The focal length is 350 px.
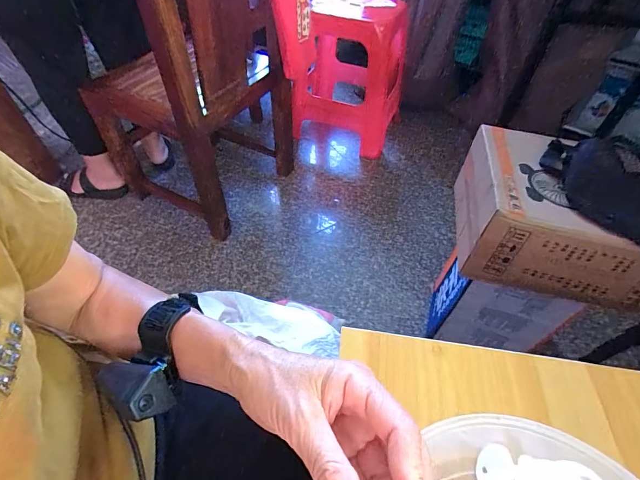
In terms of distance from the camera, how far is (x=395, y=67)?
4.562ft

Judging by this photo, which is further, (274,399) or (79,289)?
(79,289)

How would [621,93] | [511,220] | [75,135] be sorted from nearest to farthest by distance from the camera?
[511,220] → [75,135] → [621,93]

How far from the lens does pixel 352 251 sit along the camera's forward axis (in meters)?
1.078

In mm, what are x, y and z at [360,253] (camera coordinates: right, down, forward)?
(125, 43, 1076)

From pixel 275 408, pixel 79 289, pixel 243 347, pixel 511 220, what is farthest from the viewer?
pixel 511 220

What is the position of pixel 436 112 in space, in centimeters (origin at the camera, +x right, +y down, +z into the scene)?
(49.1, -54.0, 150.2)

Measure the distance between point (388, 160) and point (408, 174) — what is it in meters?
0.108

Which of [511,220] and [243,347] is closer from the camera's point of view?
[243,347]

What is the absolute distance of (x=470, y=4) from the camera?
1304mm

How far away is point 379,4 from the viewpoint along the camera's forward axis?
112.3 cm

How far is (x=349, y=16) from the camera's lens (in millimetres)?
1106

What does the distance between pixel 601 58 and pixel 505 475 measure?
1.361 metres

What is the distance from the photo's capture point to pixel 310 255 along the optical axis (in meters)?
1.060

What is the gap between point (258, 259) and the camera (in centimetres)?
104.8

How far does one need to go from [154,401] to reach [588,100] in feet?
5.122

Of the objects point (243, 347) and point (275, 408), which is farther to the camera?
point (243, 347)

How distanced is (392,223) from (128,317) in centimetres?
96.7

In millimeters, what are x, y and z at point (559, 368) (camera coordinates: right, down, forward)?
(217, 117, 322)

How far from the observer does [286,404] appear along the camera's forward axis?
0.198m

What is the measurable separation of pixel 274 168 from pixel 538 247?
96.3 cm

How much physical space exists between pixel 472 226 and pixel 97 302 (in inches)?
28.36

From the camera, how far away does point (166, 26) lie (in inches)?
24.95
